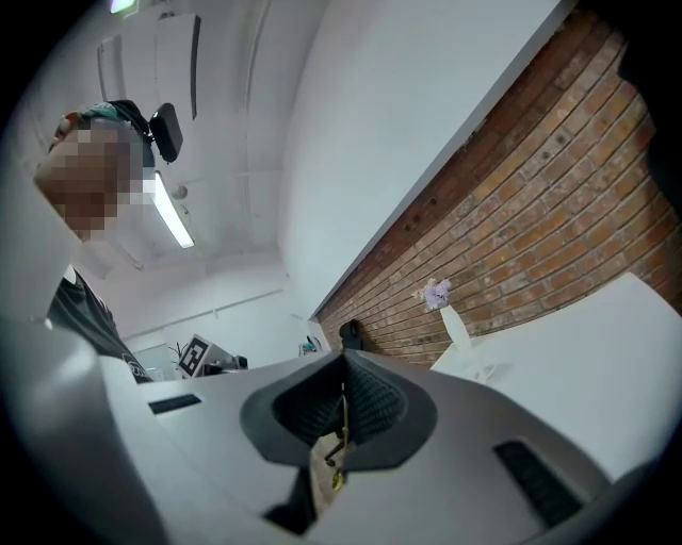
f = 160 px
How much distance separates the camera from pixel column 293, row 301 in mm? 2875
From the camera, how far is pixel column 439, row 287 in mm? 578
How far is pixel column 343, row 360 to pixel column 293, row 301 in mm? 2959
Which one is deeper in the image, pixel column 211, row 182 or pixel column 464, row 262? pixel column 211, row 182
